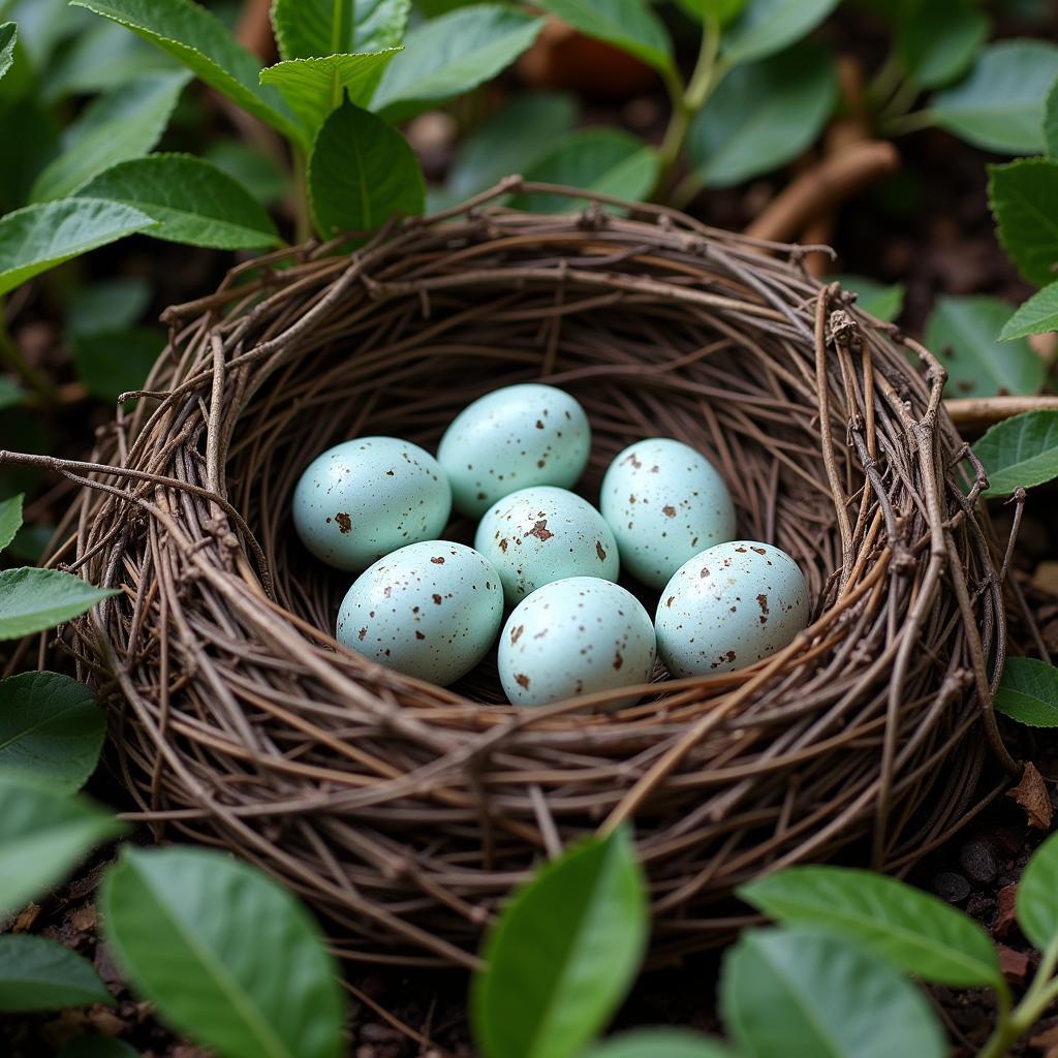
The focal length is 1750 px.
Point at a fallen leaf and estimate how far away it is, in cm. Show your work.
Pixel: (1033, 798)
Endpoints: (1025, 765), (1045, 830)
Apparent size = √((1045 − 1025)² + (830 − 765)²) = 68 px
Actual size ≈ 1.1 cm
Distance = focal length × actual size ÷ apparent size = 1750 × 1.1 ÷ 68 = 28.3 cm
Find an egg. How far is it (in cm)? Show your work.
Pixel: (425, 611)
Endpoints: (338, 627), (502, 596)
Apparent size = √((502 − 338)² + (627 − 596)²) = 167 px
Actual size ≈ 2.8 cm
Distance = focal length × actual size ÷ apparent size = 1750 × 2.8 ÷ 167 = 29.3 cm
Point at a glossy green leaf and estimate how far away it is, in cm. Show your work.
Pixel: (880, 922)
Endpoints: (745, 885), (997, 962)
Apparent size = √((997 − 745)² + (962 − 885)²) = 264 px
Actual size ≈ 3.6 cm
Distance = focal length × actual size ÷ apparent size = 1750 × 3.6 ÷ 264 = 23.9 cm
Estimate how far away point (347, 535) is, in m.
0.314
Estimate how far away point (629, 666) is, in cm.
28.4
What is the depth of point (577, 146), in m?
0.369
